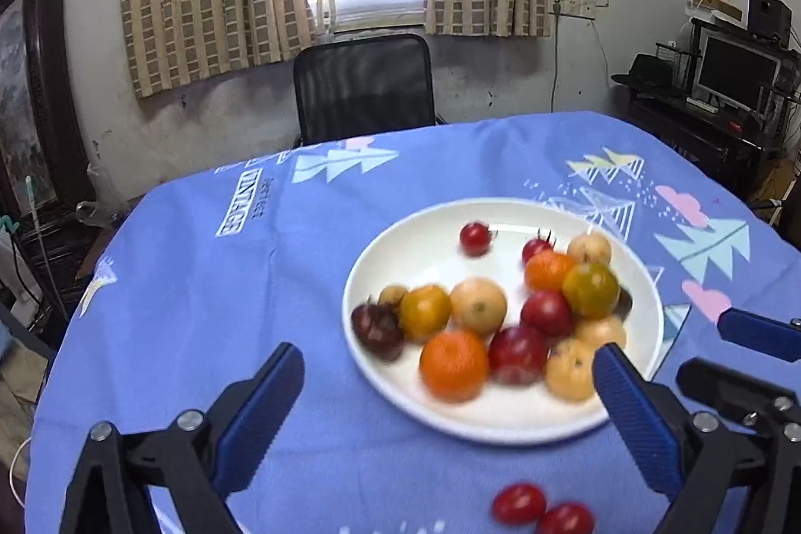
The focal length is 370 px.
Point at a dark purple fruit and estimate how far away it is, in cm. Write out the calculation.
Position in the image: (375, 326)
Endpoints: (369, 302), (386, 360)
Size in pixels = √((386 − 369)² + (360 − 302)²) = 60 px
True size ≈ 4.2 cm
Distance from the camera = focal length × true size / size in pixels = 370 × 4.2 / 60 = 25.9 cm
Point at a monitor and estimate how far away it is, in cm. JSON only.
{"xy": [735, 72], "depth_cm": 112.5}
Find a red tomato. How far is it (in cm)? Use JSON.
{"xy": [521, 503], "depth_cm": 15.9}
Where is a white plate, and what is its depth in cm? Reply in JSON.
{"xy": [418, 251], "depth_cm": 34.4}
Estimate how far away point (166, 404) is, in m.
0.20
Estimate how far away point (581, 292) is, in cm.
23.6
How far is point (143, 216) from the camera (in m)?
0.42
